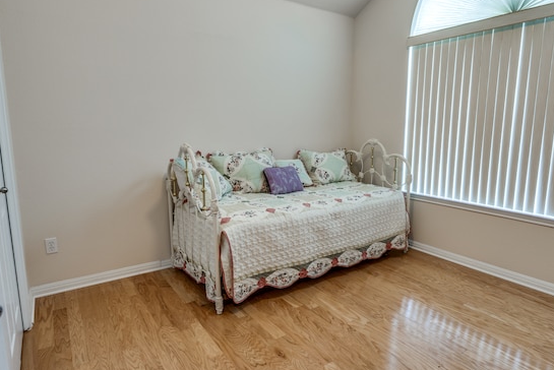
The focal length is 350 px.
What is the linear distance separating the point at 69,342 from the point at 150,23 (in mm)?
2206

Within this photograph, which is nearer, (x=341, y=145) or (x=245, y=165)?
(x=245, y=165)

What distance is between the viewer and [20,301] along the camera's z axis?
2.01 meters

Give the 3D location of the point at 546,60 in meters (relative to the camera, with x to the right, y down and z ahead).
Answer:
(1.89, -0.87, 2.36)

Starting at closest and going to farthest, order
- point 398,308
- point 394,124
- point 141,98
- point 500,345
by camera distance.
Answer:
point 500,345
point 398,308
point 141,98
point 394,124

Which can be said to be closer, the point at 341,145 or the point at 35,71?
the point at 35,71

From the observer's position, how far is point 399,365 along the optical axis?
171 centimetres

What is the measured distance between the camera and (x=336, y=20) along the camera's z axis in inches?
143

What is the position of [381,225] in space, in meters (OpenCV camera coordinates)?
(0.90, 0.35, 2.96)

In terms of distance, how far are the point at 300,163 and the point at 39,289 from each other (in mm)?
2275

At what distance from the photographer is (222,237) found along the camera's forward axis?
2.16m

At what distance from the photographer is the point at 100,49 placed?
2.53 meters

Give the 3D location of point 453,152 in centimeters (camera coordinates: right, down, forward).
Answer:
(156, -28, 300)

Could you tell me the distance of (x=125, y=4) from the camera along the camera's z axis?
257 centimetres

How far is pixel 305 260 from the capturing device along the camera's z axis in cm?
250

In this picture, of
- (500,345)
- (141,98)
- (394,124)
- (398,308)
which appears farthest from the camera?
(394,124)

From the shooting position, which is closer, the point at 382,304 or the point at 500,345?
the point at 500,345

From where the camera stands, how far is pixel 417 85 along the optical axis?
3.21m

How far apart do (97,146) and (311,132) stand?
2005 millimetres

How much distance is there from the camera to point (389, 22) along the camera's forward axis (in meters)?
3.37

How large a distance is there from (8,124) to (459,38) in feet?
10.8

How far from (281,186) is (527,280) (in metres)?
2.02

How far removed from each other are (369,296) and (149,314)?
4.80 feet
